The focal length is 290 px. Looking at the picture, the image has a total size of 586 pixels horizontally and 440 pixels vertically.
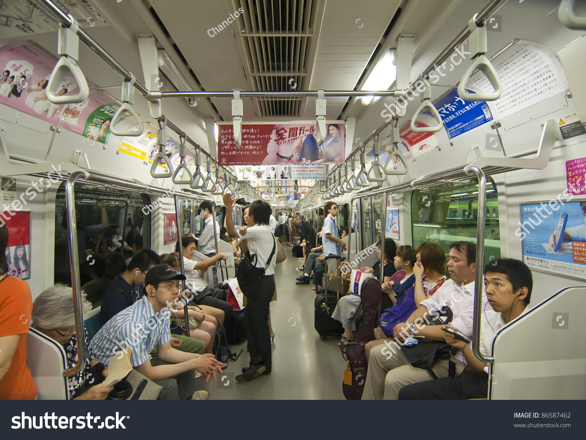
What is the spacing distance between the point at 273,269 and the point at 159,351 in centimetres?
151

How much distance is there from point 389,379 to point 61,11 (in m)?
3.16

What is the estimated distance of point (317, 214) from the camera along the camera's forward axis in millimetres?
11563

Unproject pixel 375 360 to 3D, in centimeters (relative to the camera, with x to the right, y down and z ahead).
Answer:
(73, 124, 254)

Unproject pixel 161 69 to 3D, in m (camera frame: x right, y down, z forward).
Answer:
(-1.55, -1.77, 3.35)

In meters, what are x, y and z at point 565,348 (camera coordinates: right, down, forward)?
(1.65, 0.78, 1.74)

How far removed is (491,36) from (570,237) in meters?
1.77

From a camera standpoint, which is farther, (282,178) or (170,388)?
(282,178)

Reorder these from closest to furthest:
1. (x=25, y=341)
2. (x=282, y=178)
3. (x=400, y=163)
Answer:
(x=25, y=341) → (x=400, y=163) → (x=282, y=178)

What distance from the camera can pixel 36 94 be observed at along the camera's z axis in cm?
255

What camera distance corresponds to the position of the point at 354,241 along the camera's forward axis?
21.3 feet

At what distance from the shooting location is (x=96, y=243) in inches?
136

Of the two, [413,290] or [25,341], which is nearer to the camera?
[25,341]

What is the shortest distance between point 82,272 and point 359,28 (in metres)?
3.85

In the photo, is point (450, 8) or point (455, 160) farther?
point (455, 160)

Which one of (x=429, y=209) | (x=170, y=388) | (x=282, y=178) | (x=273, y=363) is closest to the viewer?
(x=170, y=388)

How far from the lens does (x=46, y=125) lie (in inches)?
106

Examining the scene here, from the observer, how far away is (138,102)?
3689 mm

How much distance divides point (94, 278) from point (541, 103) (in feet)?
15.5

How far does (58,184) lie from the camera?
2.61 meters

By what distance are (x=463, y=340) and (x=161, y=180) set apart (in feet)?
17.7

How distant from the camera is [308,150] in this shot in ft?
16.3

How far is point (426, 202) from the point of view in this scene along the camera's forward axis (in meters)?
4.71
